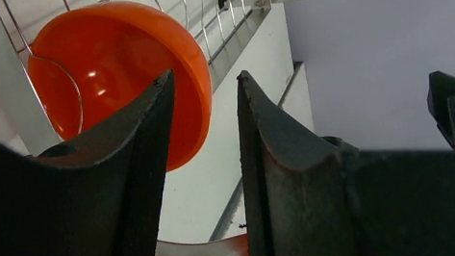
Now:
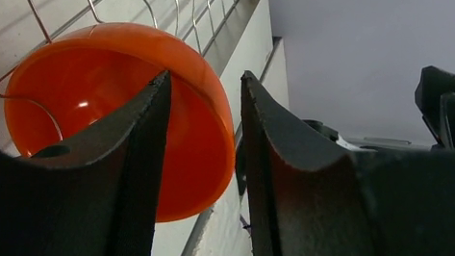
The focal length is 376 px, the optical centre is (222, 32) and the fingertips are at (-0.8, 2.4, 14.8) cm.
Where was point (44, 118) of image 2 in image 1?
[66, 80]
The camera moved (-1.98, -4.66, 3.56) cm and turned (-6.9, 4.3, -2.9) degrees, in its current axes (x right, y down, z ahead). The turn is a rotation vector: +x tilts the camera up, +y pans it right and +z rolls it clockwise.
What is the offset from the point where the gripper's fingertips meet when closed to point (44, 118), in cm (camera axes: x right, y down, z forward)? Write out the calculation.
Same point in image 1: (66, 80)
Lens distortion: small
Without the rotation = (66, 80) rotated by (6.9, -4.3, 2.9) degrees = (32, 26)
Disparity in y = 26 - 118 = -92 px
Pixels from centre = 26 - 32 = -6 px
Depth = (focal length * move down - pixels from centre * move ahead) / disparity = (376 * (-4.66) - (-6) * 3.56) / (-92) = (-1752.16 - (-21.36)) / (-92) = -1730.8 / (-92) = 18.8 cm
Right of the camera = (x - centre x) * depth / focal length = (44 - 222) * 18.8 / 376 = -8.9 cm
Down from the camera = (y - centre y) * depth / focal length = (118 - 32) * 18.8 / 376 = 4.3 cm
Offset = (right, down, depth) - fingertips = (-8.9, 4.3, 18.8) - (-0.8, 2.4, 14.8) = (-8.1, 1.9, 4.0) cm
Is that point where the fingertips would close? no
